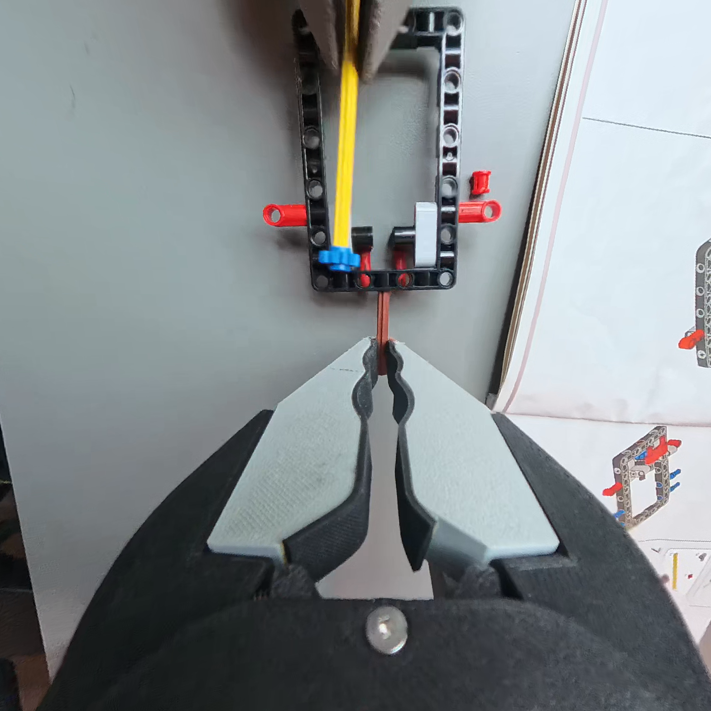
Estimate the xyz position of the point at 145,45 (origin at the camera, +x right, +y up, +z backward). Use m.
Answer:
(-0.073, 0.110, -0.145)

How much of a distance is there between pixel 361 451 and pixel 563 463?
16.2 cm

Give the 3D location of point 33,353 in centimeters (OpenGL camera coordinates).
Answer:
(-15.1, -0.1, -18.8)

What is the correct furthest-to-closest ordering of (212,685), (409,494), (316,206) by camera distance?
1. (316,206)
2. (409,494)
3. (212,685)

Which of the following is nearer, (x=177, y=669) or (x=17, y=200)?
(x=177, y=669)

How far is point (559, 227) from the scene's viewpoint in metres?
0.15

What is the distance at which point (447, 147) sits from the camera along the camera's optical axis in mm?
132

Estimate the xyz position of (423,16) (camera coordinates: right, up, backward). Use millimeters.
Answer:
(23, 109, -124)

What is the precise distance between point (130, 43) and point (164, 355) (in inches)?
4.68

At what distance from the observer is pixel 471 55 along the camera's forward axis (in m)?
0.14

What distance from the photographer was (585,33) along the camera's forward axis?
13.3 centimetres

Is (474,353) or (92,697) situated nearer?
(92,697)

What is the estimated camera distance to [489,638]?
0.148 feet

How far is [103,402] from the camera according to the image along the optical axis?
195mm

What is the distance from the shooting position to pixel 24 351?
0.616 feet

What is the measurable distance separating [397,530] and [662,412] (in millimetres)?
159

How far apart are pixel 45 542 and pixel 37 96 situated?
0.765ft

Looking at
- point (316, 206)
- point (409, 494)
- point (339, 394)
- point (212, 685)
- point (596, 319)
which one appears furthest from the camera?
point (596, 319)

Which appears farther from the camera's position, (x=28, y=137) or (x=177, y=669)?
(x=28, y=137)

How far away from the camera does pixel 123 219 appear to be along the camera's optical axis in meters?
0.17

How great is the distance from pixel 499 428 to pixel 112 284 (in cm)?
17.5

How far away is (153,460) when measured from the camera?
8.11 inches

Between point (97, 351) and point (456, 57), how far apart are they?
194 mm
